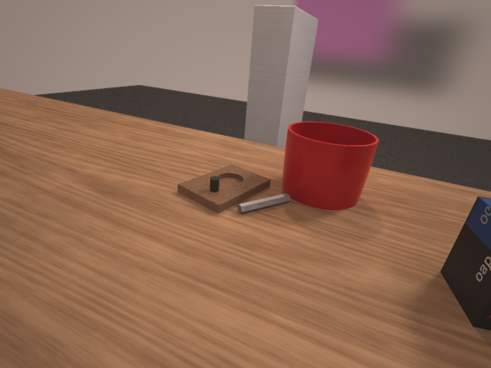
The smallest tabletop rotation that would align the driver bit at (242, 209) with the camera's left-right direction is 31°.
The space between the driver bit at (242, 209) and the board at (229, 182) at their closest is 0.008 metres.
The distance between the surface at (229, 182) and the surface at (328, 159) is 0.102 metres.
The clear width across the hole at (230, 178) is 0.026 metres.
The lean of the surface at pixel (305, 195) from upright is 4°.
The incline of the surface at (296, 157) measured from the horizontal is 89°.
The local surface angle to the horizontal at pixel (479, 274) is 90°.
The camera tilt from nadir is 64°.
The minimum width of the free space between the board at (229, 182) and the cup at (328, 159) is 0.012 metres.
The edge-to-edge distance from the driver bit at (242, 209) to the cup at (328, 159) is 0.007 metres.
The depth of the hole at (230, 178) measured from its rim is 0.005 metres.
